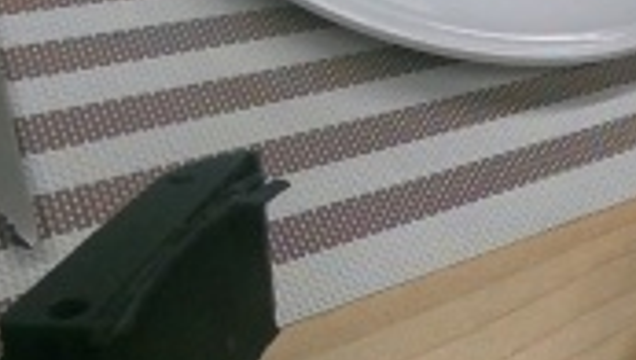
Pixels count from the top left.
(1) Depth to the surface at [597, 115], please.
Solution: ~226 millimeters.
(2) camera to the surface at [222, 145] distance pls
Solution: ~203 millimeters.
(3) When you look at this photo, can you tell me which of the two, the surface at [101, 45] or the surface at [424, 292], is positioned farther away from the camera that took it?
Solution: The surface at [101, 45].
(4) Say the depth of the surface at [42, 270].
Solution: ~178 millimeters.
